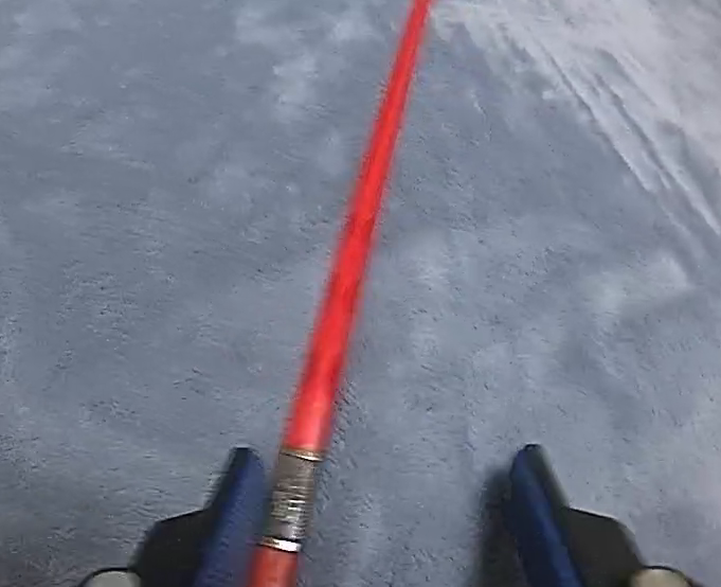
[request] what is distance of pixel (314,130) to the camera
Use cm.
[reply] 16.8
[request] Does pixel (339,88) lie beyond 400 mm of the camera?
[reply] no
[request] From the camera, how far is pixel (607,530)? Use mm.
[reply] 88
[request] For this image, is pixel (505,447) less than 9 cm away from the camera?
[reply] no
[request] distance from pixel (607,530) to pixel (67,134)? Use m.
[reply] 0.154
